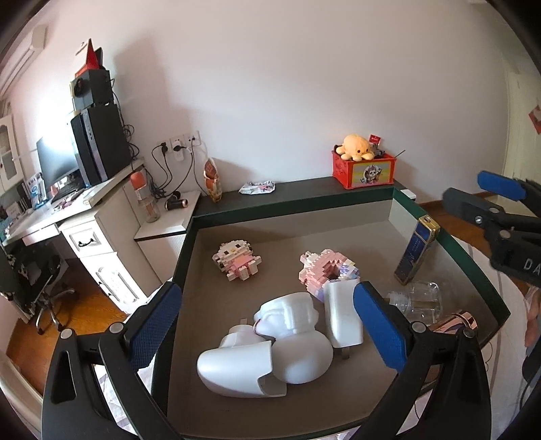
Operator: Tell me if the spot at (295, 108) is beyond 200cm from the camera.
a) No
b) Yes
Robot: a
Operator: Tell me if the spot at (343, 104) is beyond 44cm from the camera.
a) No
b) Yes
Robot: b
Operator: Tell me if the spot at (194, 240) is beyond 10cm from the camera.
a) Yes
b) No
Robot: a
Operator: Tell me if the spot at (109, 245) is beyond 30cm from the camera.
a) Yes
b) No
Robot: a
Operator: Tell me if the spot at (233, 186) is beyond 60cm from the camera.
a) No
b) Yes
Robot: b
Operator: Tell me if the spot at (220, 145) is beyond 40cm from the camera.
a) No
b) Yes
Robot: b
